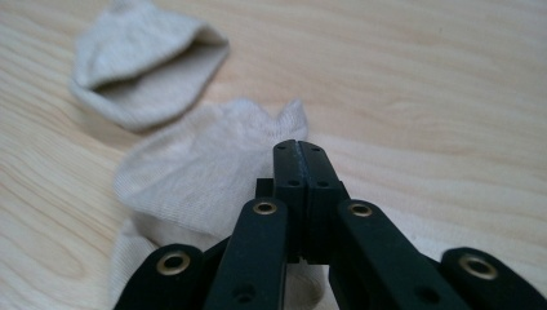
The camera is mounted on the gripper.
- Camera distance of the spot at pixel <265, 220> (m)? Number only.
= 0.066
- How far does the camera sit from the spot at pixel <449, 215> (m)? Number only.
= 0.133
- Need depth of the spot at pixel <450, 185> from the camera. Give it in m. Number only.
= 0.142
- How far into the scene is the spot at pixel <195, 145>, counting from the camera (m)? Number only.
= 0.145
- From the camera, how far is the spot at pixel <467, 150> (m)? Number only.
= 0.155
